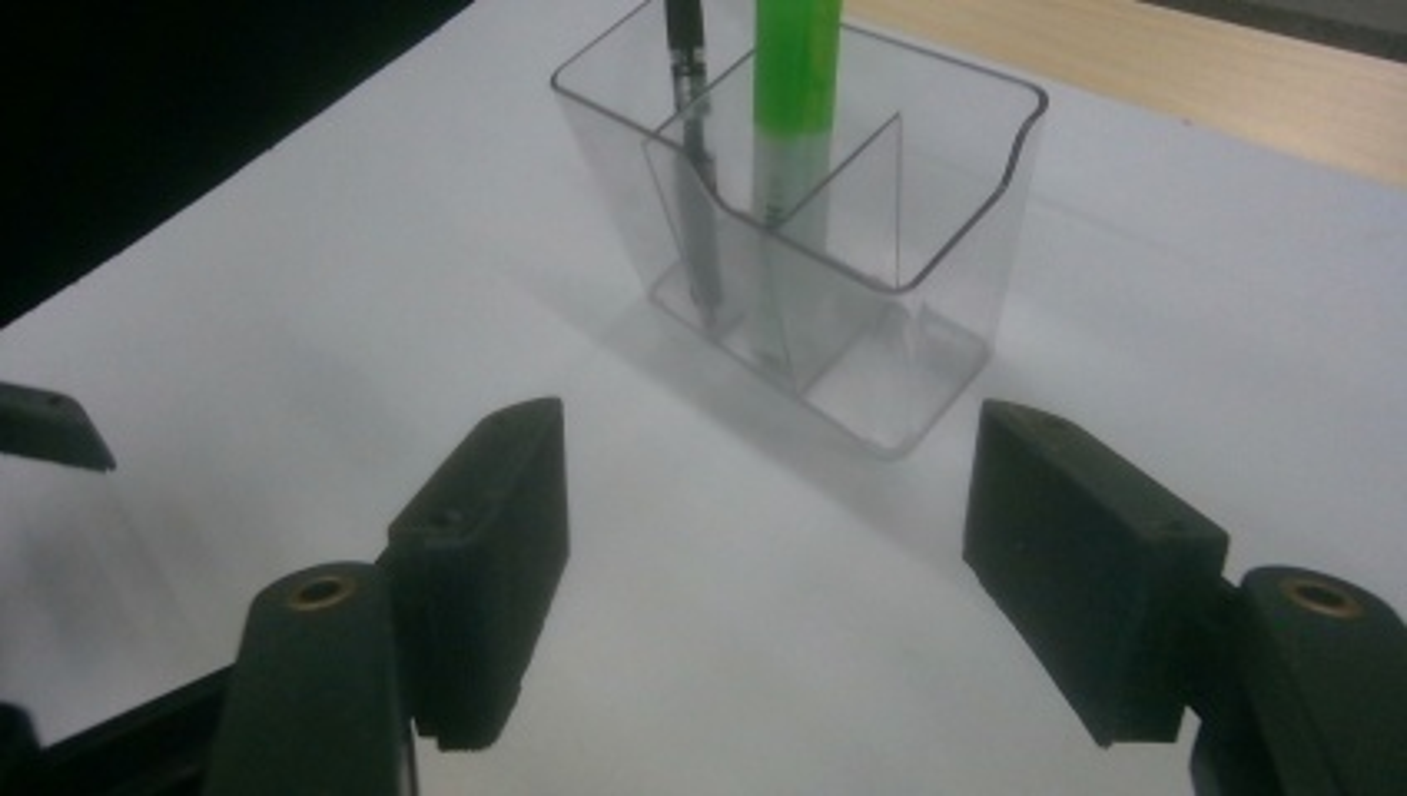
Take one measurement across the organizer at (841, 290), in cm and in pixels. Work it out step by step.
Physical size ≈ 13.5 cm
Edges: (582, 148), (1005, 284)
Size in pixels = sqrt((1005 - 582)^2 + (284 - 148)^2) = 444 px
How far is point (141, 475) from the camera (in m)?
0.304
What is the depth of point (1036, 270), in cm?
26.6
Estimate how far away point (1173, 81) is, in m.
0.331
